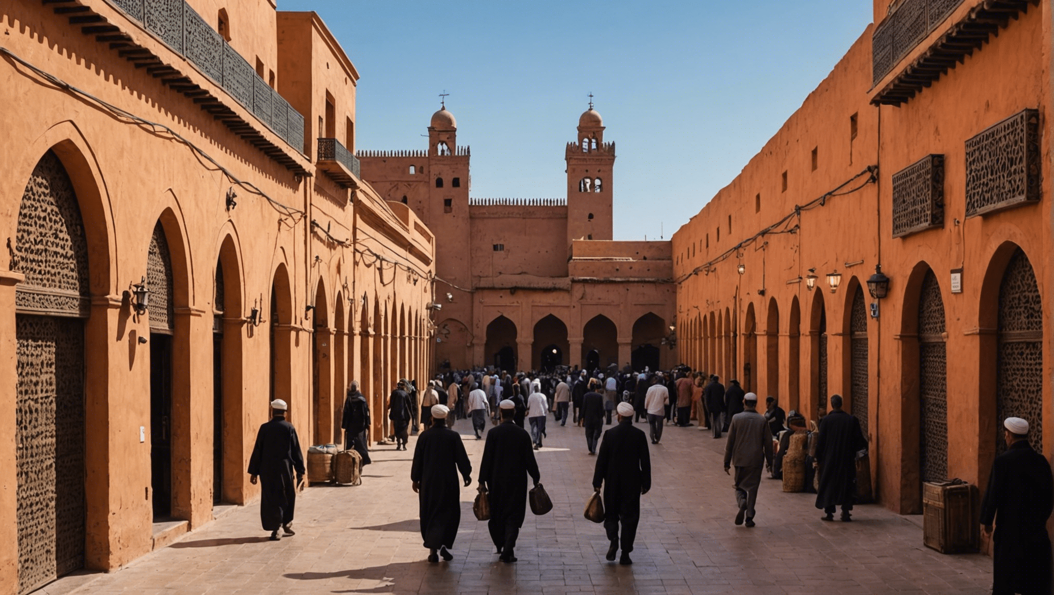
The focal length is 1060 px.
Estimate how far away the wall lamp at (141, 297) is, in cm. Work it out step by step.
Edges: (141, 277), (145, 312)
Actual size ≈ 31.0 cm
Apparent size = √((145 − 141)² + (312 − 277)²) = 35 px
Distance = focal length × actual size / apparent size = 1060 × 31.0 / 35 = 938.9 cm
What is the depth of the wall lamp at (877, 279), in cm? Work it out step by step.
Edges: (879, 263), (878, 298)
Actual size ≈ 39.8 cm
Apparent size = √((879 − 878)² + (298 − 263)²) = 35 px
Distance = focal length × actual size / apparent size = 1060 × 39.8 / 35 = 1205.4 cm
